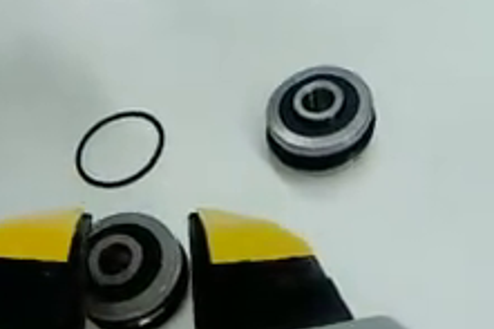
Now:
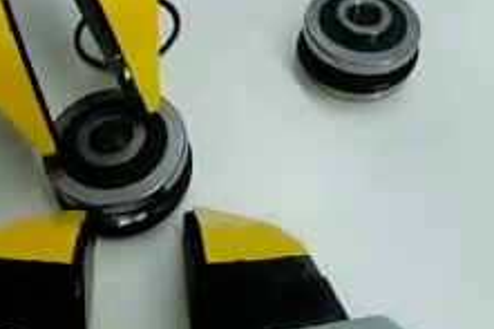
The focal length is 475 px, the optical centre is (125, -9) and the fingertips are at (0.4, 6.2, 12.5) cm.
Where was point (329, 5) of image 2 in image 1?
[286, 98]
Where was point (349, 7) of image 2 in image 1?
[304, 96]
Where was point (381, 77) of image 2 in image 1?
[346, 150]
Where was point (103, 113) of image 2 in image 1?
[108, 237]
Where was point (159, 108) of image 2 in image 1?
[151, 226]
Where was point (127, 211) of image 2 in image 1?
[134, 312]
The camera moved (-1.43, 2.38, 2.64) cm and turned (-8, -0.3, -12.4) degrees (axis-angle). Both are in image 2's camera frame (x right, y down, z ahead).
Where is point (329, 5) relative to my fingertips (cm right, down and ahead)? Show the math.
Same point in image 1: (286, 98)
Lens distortion: large, but it has little effect on this depth
Without the rotation = (286, 98) rotated by (8, 0.3, 12.4) degrees = (265, 62)
Shift in x = 265 - 329 = -64 px
Pixels from centre = 265 - 125 = 140 px
Depth = (focal length * move right - pixels from centre * move ahead) / shift = (475 * (-1.43) - 140 * 2.64) / (-64) = (-679.25 - 369.6) / (-64) = -1048.85 / (-64) = 16.4 cm
Right of the camera: about 7.6 cm
Down from the camera: about 0.5 cm
From the fingertips = (right, down, depth) - fingertips = (7.6, 0.5, 16.4) - (0.4, 6.2, 12.5) = (7.2, -5.7, 3.9) cm
Between the fingers? no
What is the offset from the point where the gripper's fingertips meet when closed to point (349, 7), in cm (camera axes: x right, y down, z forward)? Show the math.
Same point in image 1: (304, 96)
Lens distortion: too large to triangulate
Estimated depth: about 15.0 cm
Right of the camera: about 7.7 cm
Down from the camera: about 0.6 cm
From the fingertips = (right, down, depth) - fingertips = (7.7, 0.6, 15.0) - (0.4, 6.2, 12.5) = (7.3, -5.6, 2.5) cm
Between the fingers? no
